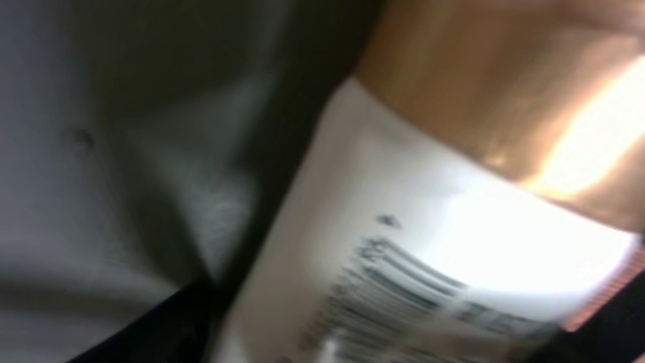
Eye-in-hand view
**Question:** In end-effector terms, how much left/right and up/down until the tool tip points at the barcode located at x=390, y=293? I need it in m. Answer in JSON. Count right and up as positive.
**Answer:** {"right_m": 0.012, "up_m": 0.032}

